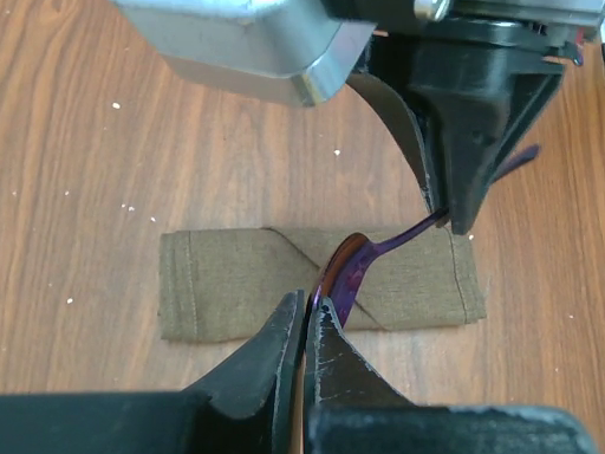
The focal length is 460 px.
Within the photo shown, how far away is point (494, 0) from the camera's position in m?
0.110

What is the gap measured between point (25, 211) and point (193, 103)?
0.159m

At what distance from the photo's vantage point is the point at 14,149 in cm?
38.6

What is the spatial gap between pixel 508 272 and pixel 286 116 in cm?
24.2

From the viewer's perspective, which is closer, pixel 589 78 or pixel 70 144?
pixel 70 144

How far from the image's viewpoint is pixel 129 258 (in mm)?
369

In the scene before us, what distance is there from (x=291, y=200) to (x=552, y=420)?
365 millimetres

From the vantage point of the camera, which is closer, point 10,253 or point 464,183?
point 464,183

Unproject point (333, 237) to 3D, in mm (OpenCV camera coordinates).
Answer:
(25, 8, 363)

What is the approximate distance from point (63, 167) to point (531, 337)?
415 millimetres

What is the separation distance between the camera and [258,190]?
1.294 feet

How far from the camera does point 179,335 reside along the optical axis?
0.327 metres

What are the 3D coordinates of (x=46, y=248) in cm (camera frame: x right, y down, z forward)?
(-19.6, 1.7, 36.5)

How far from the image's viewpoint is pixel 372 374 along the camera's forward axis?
8.4 cm

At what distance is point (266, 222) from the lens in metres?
0.387

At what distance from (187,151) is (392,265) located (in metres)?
0.197

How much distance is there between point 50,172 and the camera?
1.257 feet

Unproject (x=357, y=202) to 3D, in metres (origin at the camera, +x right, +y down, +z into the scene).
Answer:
(0.048, -0.021, 0.400)

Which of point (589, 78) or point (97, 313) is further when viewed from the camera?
point (589, 78)

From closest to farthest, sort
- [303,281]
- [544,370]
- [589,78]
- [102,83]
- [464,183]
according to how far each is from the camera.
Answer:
[464,183], [303,281], [544,370], [102,83], [589,78]

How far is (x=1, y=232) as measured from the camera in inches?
14.41

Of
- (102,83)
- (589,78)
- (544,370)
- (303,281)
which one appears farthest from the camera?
(589,78)

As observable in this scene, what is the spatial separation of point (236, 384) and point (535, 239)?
1.300 ft
